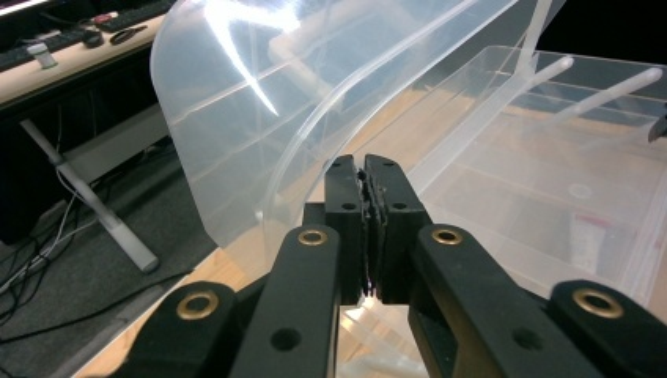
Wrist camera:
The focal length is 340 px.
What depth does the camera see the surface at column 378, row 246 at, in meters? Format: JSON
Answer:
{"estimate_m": 0.089}
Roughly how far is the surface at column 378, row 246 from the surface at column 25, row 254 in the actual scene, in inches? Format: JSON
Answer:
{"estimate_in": 76.7}
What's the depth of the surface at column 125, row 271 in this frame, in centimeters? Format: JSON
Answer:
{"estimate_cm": 132.0}
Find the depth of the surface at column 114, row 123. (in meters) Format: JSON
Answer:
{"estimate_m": 1.631}
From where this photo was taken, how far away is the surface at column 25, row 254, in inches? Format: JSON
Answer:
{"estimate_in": 57.9}
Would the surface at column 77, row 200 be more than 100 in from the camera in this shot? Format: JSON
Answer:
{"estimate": false}
